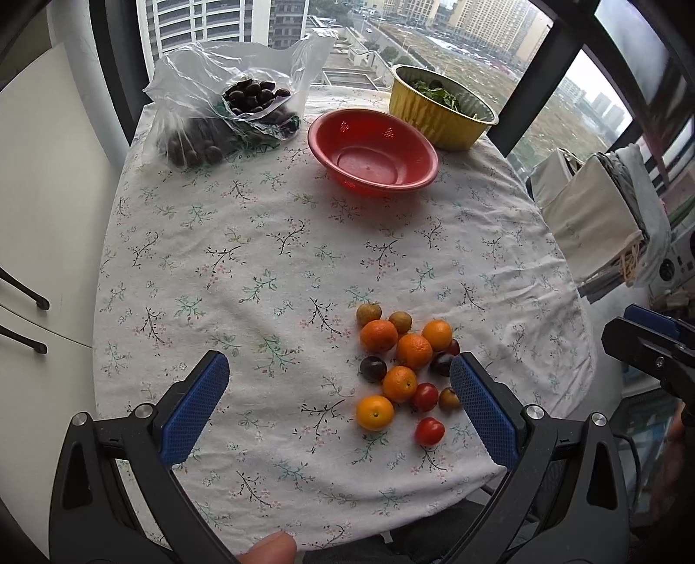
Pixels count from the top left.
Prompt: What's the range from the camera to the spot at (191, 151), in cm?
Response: roughly 32.4 centimeters

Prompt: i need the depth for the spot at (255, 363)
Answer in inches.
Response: roughly 10.2 inches

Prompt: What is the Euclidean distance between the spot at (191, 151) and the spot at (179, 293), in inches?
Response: roughly 8.5 inches

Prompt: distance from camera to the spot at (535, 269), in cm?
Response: roughly 38.7 centimeters

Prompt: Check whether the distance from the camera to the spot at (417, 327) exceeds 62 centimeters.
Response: no

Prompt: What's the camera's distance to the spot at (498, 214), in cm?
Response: roughly 42.1 centimeters

